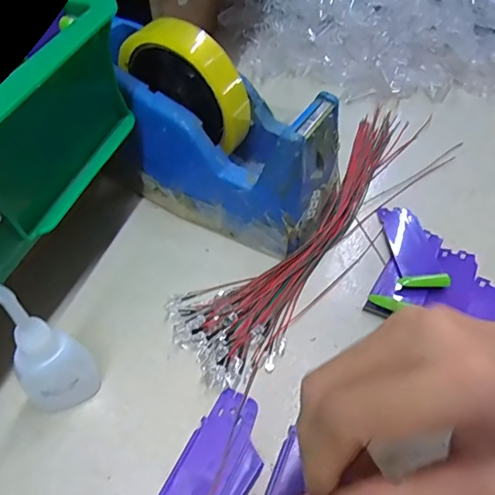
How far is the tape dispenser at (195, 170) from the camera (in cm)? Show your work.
Edges: (117, 81), (338, 162)
True size: about 16.1 cm
Size in pixels = sqrt((338 - 117)^2 + (162 - 81)^2) = 235 px
Focal length: about 470 px
Depth = focal length * true size / size in pixels = 470 * 16.1 / 235 = 32.2 cm
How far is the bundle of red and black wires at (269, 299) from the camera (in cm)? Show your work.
Edges: (186, 347), (429, 119)
True size: about 24.2 cm
Size in pixels = sqrt((429 - 186)^2 + (347 - 119)^2) = 333 px
Depth = focal length * true size / size in pixels = 470 * 24.2 / 333 = 34.2 cm
